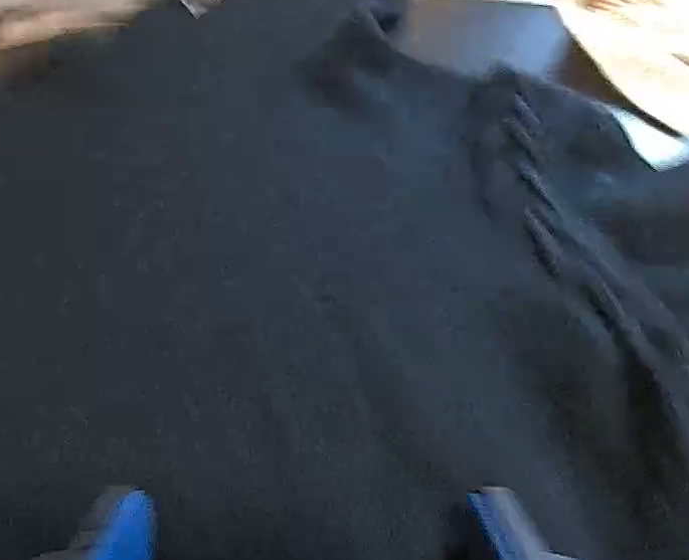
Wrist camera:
Q1. Please tell me the depth of pixel (186,73) as seen from the camera. (Unit: m) Reply in plain English.
A1. Roughly 0.307 metres from the viewpoint.

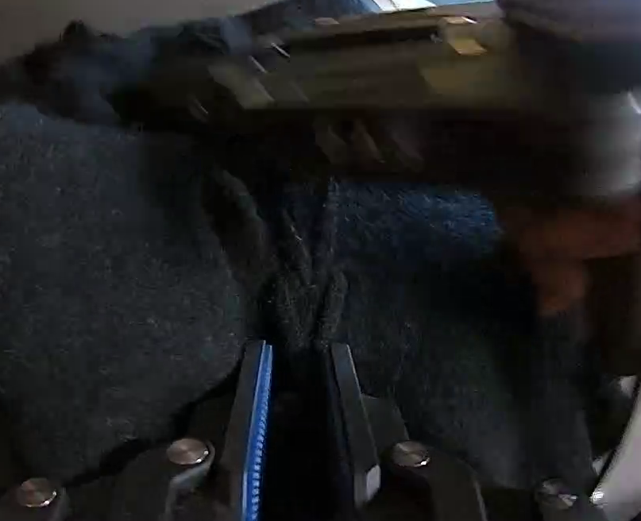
Q2. Please tell me the depth of pixel (32,204) as seen from the camera. (Unit: m) Reply in plain English.
A2. Roughly 0.105 metres from the viewpoint.

